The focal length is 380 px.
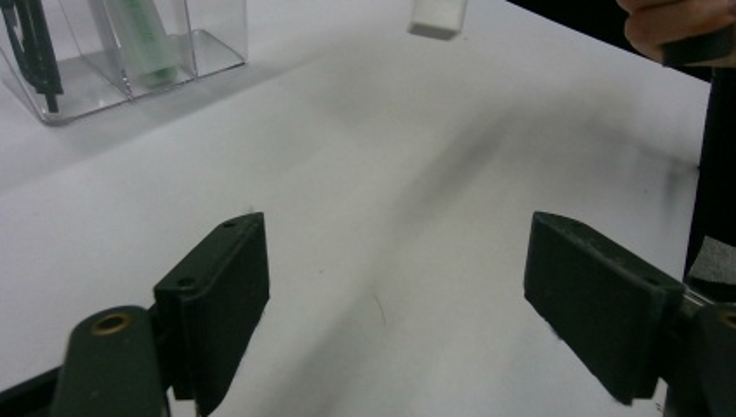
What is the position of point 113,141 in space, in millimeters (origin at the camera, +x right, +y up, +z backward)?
(-132, 35, -193)

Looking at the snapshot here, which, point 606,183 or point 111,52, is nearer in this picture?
point 111,52

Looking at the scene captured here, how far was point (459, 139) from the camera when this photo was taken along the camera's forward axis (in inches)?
10.01

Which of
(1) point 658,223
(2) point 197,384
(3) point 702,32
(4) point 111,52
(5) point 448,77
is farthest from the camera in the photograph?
(5) point 448,77

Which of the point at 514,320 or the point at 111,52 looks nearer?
the point at 514,320

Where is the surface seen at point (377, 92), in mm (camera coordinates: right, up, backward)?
(7, 84, -273)

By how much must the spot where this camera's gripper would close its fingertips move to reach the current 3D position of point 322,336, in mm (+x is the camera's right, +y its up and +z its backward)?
(-28, -42, -34)

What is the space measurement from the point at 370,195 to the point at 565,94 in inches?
9.21

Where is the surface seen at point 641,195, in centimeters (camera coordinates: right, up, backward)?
(18.5, 0.9, -25.3)

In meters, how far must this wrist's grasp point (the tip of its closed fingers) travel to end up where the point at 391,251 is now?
0.070

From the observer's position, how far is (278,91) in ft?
0.824

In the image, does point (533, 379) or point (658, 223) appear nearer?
point (533, 379)

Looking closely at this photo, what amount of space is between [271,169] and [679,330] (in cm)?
17.8

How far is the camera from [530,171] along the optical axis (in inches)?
9.70

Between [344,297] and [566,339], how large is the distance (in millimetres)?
93

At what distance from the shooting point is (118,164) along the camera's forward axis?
184mm

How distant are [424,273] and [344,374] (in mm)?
60

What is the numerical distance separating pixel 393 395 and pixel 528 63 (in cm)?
33.6

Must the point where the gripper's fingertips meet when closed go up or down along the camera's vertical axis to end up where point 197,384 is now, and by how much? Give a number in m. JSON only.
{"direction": "down", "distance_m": 0.024}

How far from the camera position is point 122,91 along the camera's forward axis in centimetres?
20.8

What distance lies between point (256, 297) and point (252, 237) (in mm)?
15

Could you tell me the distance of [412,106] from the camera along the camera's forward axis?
0.270 m

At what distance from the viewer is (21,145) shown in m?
0.180

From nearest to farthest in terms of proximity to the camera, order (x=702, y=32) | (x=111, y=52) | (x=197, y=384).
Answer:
(x=197, y=384) < (x=702, y=32) < (x=111, y=52)

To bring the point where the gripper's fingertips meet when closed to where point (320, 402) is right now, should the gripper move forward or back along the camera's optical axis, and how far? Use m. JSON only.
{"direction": "forward", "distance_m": 0.018}

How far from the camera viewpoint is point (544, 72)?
354mm

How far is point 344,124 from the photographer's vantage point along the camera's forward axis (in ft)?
0.792
